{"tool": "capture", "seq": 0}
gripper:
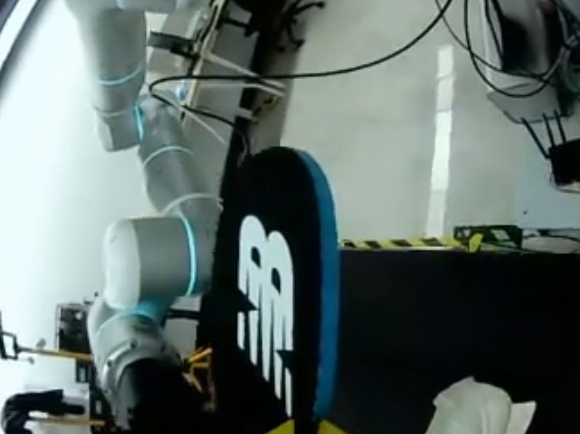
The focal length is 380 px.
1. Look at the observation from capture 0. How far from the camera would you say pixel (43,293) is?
8.3 feet.
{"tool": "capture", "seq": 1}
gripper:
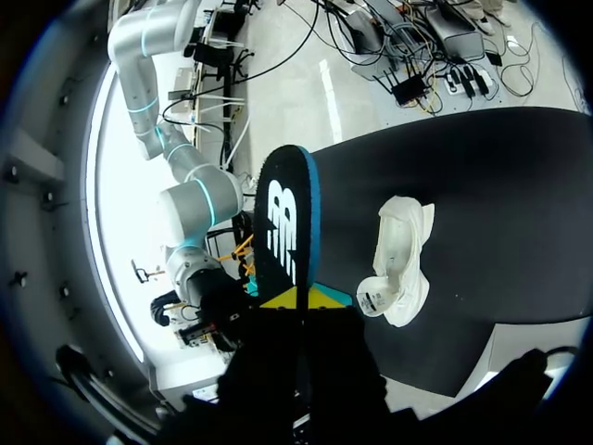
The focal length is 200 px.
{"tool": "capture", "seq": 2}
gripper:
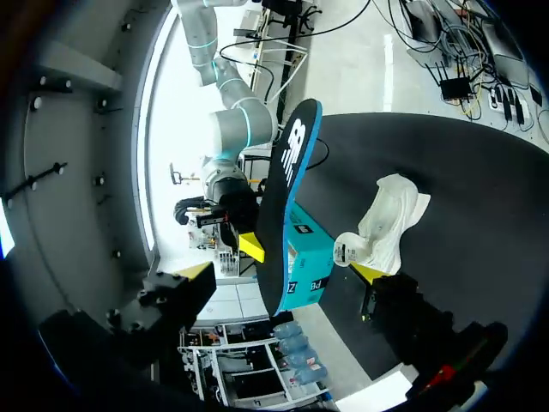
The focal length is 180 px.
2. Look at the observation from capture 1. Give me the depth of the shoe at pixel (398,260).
1.0 feet.
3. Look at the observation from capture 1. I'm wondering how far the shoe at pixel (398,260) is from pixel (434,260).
0.3 feet.
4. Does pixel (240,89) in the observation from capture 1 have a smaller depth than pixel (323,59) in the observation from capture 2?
Nope.
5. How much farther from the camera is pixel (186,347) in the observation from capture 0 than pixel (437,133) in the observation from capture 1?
9.4 feet.
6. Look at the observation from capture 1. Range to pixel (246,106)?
8.2 feet.
